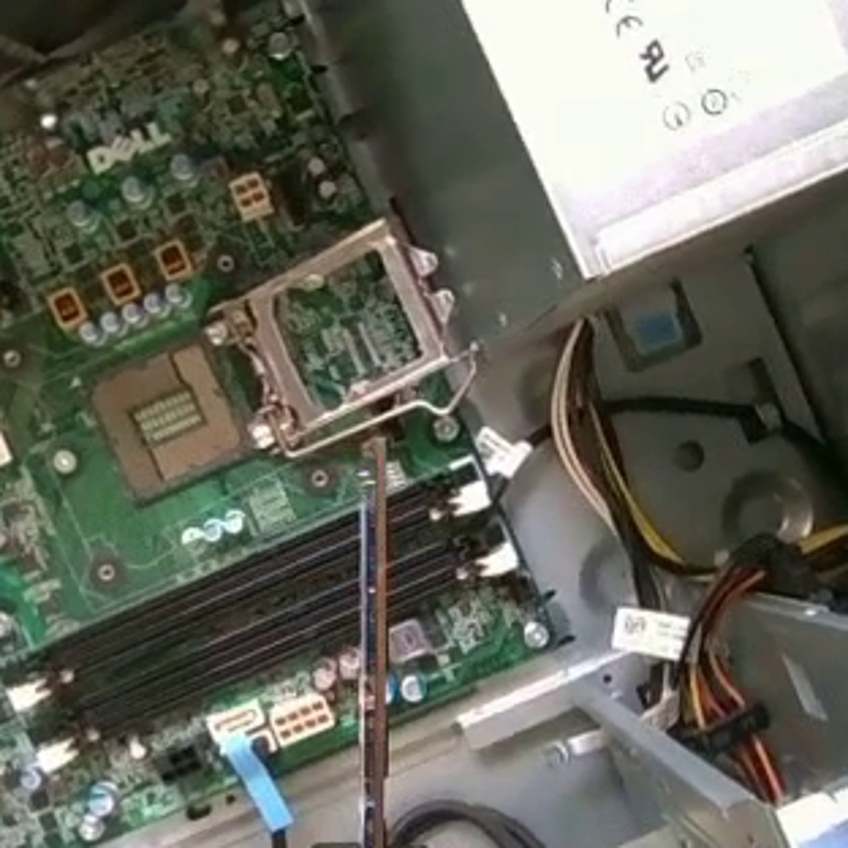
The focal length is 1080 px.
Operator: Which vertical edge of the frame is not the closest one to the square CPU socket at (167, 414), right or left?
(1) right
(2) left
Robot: (1)
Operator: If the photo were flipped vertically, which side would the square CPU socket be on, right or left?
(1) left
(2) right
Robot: (1)
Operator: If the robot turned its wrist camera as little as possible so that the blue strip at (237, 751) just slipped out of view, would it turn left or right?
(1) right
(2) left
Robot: (1)
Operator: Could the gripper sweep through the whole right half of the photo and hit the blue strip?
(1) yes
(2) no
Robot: (2)
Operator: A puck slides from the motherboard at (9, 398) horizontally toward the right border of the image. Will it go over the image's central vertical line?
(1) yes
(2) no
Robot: (1)
